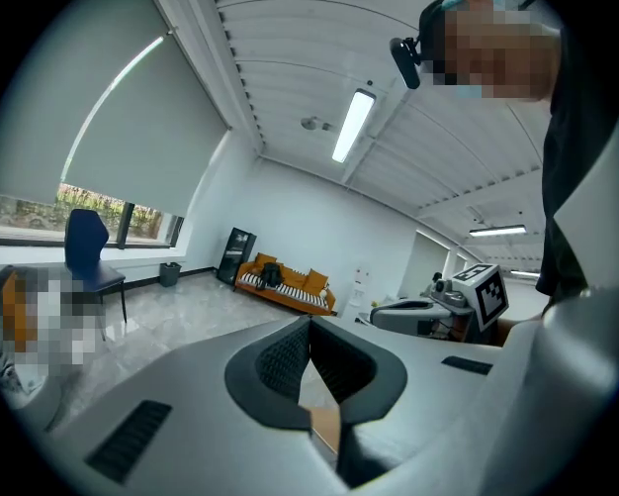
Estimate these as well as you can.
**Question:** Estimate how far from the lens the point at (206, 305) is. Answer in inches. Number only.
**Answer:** 66.8

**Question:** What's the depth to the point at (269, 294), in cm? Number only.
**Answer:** 240.0

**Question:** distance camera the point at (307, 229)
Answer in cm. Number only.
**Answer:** 319.9

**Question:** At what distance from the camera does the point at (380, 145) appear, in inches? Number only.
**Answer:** 72.8

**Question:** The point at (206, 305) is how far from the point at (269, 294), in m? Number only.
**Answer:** 0.999

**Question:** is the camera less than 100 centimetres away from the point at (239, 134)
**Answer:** No

